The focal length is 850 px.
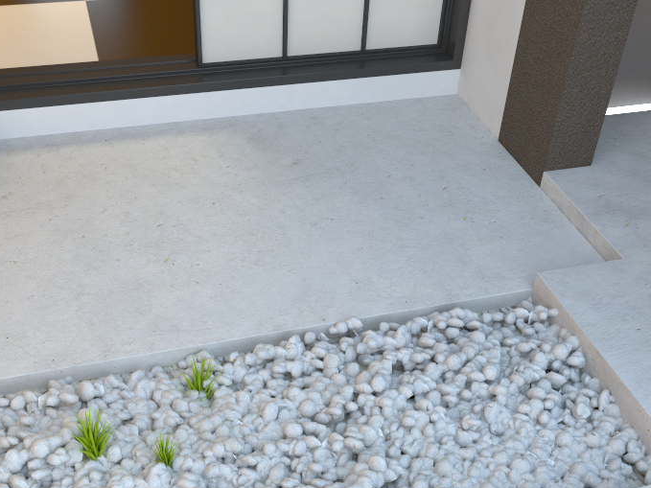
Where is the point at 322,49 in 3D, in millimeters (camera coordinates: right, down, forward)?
(-10, -710, 3127)

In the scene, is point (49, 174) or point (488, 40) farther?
point (488, 40)

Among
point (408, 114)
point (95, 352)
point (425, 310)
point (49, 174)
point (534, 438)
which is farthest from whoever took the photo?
point (408, 114)

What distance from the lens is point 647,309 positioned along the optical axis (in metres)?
2.20

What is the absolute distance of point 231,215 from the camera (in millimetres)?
2561

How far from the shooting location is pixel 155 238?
2.45m

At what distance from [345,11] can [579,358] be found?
1579mm

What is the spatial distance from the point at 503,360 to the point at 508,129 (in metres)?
1.05

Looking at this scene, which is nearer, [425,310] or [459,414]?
[459,414]

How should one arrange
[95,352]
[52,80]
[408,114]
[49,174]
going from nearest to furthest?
1. [95,352]
2. [49,174]
3. [52,80]
4. [408,114]

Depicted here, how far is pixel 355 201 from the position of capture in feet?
8.70

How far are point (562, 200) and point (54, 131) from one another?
1697 millimetres

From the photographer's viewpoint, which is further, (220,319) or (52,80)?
(52,80)

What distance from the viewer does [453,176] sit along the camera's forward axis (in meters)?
2.80

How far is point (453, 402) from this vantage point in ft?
6.51

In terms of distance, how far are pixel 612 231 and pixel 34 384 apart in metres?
1.65

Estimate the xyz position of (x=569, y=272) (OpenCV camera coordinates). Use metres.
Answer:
(0.67, 0.08, 2.31)

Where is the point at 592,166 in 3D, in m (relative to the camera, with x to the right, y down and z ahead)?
(0.87, -0.25, 2.78)

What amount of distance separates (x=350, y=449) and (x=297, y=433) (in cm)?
12

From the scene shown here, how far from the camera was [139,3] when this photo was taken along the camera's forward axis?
11.5 feet

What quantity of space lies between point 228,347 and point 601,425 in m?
0.93

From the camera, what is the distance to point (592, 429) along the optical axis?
1.98 m

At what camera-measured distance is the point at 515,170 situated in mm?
2849
